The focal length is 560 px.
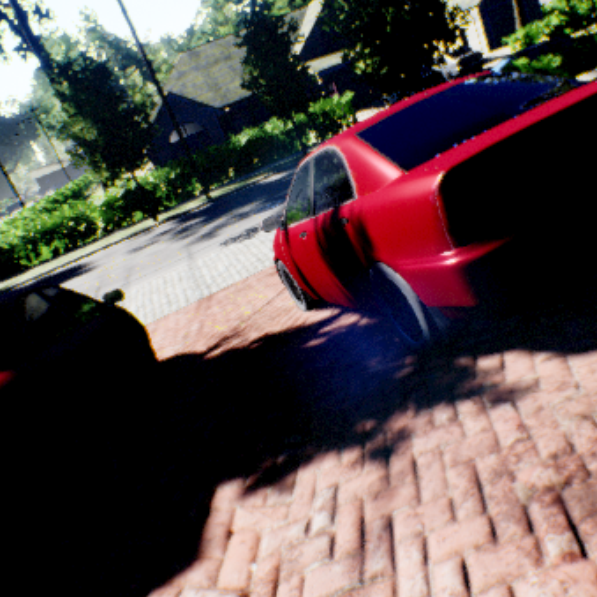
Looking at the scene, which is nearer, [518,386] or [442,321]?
[518,386]

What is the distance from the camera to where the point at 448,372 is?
3.33 meters

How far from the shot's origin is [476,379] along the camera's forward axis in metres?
3.09

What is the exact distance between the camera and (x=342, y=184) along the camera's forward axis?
397 centimetres

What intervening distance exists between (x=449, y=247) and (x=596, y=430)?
1.07m

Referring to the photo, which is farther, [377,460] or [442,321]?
[442,321]

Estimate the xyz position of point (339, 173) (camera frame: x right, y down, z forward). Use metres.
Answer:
(0.30, -0.93, 4.02)

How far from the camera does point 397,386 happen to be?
138 inches

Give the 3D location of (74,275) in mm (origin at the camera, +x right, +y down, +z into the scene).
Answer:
(-7650, -912, 19755)

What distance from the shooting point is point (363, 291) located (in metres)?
4.24

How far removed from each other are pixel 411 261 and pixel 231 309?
6141mm

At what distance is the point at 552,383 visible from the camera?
107 inches

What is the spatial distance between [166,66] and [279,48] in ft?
191

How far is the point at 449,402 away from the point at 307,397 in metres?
1.26

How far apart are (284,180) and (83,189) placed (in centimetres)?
5115

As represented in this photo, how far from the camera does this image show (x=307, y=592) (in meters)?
2.34

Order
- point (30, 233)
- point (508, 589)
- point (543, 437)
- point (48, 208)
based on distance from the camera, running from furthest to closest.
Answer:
1. point (48, 208)
2. point (30, 233)
3. point (543, 437)
4. point (508, 589)

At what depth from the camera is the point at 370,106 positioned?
117ft

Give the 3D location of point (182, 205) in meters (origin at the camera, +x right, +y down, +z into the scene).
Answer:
(-5.18, -4.33, 25.29)

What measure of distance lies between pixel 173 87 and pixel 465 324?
3728 cm

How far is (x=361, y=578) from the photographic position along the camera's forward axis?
225cm

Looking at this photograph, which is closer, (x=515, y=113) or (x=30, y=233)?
(x=515, y=113)

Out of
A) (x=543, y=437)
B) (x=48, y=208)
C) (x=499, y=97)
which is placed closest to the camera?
(x=543, y=437)
